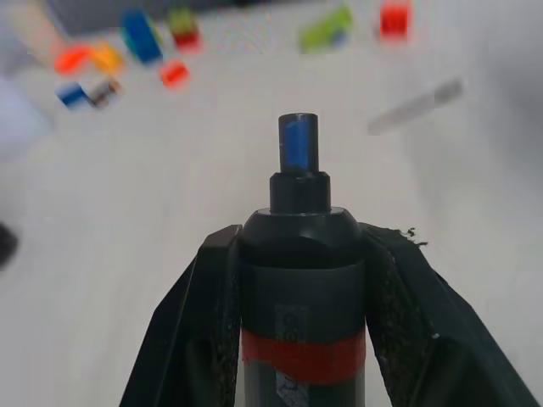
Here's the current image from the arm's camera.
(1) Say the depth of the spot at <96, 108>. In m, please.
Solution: 0.465m
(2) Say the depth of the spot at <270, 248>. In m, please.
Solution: 0.082m
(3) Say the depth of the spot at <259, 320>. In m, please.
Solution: 0.086m
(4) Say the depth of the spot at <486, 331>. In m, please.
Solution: 0.061m
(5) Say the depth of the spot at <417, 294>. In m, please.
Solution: 0.064m
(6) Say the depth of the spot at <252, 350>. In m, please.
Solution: 0.091m
